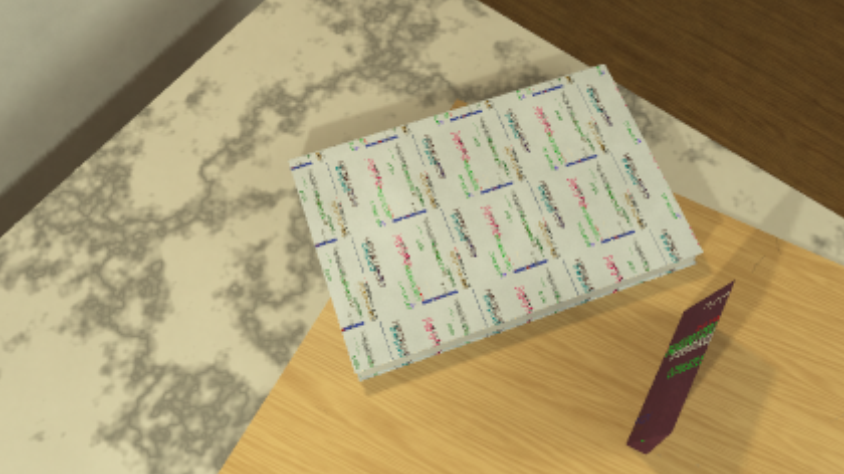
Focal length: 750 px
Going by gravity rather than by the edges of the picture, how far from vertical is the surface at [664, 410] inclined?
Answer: 12 deg
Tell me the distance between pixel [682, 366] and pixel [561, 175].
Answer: 0.147 m
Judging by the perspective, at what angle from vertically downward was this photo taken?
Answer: 27 deg
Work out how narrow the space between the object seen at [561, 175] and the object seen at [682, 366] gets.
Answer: 0.026 m
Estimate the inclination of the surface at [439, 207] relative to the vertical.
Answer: 90 deg
